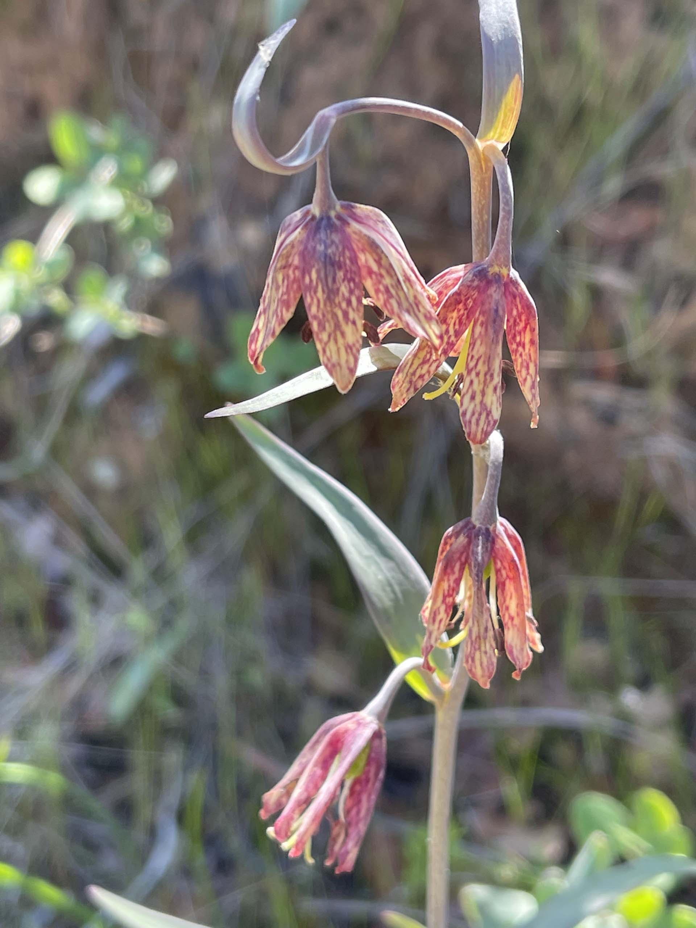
How far is the purple-spotted petal at 333,298 from me, looking through this camera? (Unit: centimetres) Leave out the unit. Answer: 16.1
From the viewpoint of this shot, is the narrow leaf at 360,549 under 50 centimetres away? (yes/no) Answer: Yes.
how far away is the spot at 389,268 from the camera in this shot
(Unit: centimetres) Leave out the unit. Answer: 16.1
how far is it the purple-spotted petal at 333,298 to the narrow leaf at 360,549
(Unit: centimetres) Leave out the unit. Answer: 5.7
How far into the scene is the spot at 512,604, counting from the camera? (Unit: centimetres) Leave out the unit. Answer: 17.8
how far away is the spot at 486,562 from the camera in this shot
(Unit: centimetres) Leave out the unit. Answer: 17.6
Could you tell me how far apart the spot at 459,574 and the spot at 512,604 really are? (Unit: centimetres) Leave out the unit. Answer: 0.8
distance from camera to the spot at 459,574? (Unit: centimetres) Leave out the unit. Answer: 17.8
